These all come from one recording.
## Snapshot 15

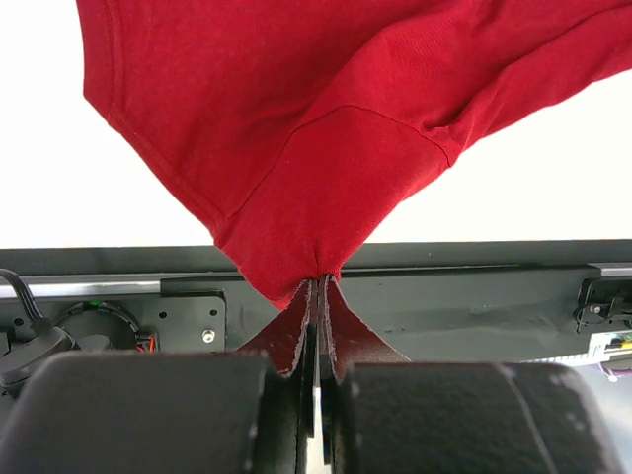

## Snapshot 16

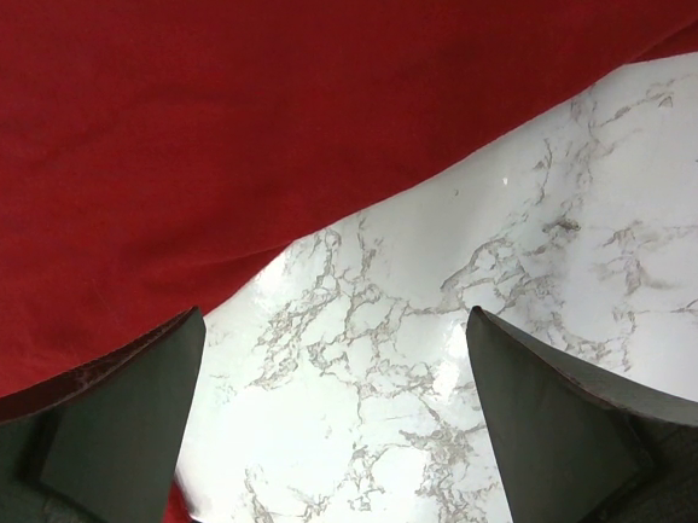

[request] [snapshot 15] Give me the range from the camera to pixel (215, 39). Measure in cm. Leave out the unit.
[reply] 26.9
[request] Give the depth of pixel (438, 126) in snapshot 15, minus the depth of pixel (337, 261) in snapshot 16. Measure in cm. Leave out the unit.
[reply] 8.8
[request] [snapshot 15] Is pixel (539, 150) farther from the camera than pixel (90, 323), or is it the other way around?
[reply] pixel (539, 150)
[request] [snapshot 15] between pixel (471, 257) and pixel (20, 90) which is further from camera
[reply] pixel (471, 257)
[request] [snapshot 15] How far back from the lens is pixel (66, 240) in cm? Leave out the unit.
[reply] 29.2
